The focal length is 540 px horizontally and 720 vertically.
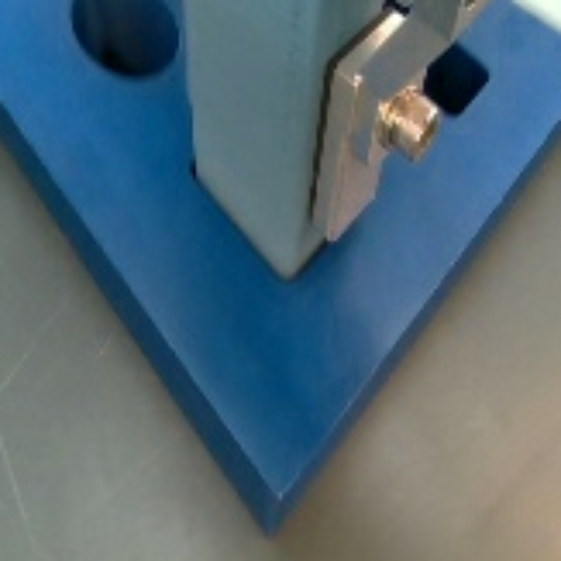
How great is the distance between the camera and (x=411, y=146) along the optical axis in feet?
0.368

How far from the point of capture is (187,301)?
144mm

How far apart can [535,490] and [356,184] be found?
10.4 cm

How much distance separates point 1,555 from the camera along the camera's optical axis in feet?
0.533

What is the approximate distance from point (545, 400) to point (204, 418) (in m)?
0.119

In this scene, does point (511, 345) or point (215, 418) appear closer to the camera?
point (215, 418)

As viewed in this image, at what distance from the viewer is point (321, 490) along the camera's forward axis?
176 mm

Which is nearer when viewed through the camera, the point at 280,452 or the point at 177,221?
the point at 280,452

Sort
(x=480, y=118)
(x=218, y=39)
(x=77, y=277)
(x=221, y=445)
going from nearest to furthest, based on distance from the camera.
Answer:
(x=218, y=39) < (x=221, y=445) < (x=480, y=118) < (x=77, y=277)

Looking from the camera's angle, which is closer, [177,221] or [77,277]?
[177,221]

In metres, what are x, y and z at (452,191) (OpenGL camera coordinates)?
(0.050, 0.020, -0.161)

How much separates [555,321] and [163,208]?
0.477 feet

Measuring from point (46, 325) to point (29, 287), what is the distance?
14 mm

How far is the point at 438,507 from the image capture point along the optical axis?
177mm

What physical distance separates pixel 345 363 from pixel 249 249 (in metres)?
0.035

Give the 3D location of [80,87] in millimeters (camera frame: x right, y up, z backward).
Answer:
(-64, 46, -167)

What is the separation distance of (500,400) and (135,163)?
13.6 centimetres

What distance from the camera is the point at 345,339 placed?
0.143 meters

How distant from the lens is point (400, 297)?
0.485 ft

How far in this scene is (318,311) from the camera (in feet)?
0.475

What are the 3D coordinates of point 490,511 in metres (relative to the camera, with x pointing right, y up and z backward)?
(0.066, -0.055, -0.178)

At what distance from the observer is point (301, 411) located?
13.5 cm

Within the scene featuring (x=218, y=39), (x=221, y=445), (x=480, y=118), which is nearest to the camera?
(x=218, y=39)
